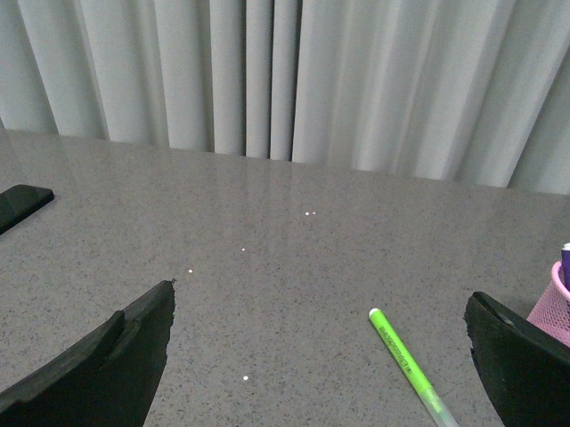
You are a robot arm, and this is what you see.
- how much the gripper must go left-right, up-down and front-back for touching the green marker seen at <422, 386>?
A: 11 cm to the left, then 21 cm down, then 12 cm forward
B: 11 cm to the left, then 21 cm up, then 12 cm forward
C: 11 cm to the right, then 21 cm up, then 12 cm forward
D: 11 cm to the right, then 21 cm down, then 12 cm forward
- D: 11 cm to the right, then 21 cm down, then 12 cm forward
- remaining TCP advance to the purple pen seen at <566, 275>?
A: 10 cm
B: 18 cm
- B: 18 cm
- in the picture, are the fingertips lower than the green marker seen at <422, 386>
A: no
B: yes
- A: no
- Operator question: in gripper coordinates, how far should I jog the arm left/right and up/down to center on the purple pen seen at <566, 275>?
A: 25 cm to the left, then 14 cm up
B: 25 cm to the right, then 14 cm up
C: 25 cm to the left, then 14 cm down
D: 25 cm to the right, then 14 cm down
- D: 25 cm to the right, then 14 cm down
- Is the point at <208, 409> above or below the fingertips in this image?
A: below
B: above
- A: below
